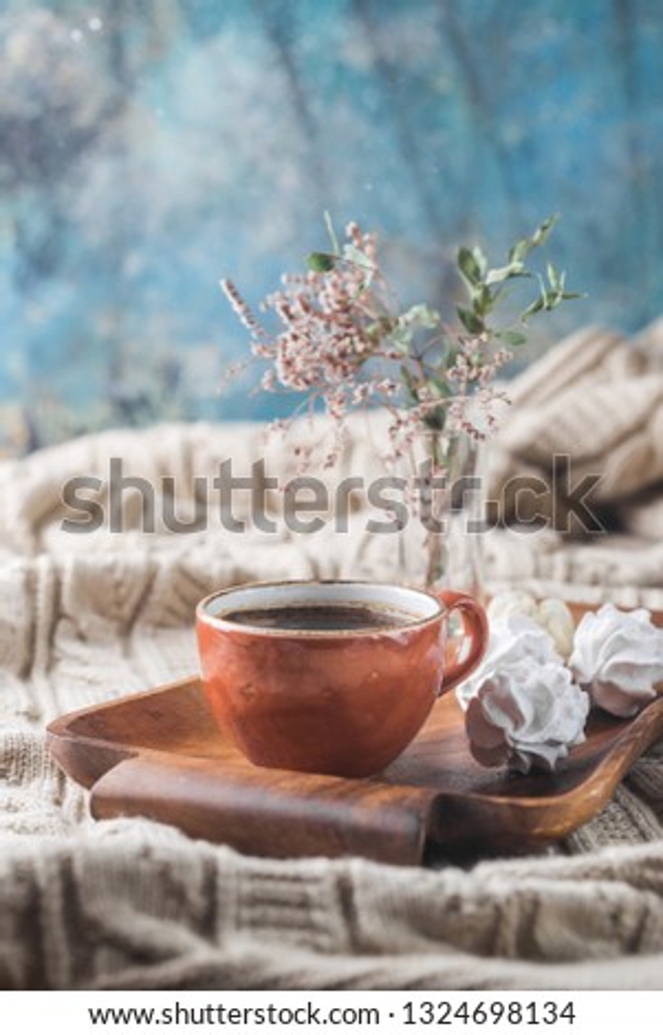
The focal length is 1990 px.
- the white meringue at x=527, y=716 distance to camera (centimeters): 82
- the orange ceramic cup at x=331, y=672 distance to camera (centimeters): 80
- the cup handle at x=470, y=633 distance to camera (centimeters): 87
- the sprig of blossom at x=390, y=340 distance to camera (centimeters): 97
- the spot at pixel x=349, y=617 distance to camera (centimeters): 86
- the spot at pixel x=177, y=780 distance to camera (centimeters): 78
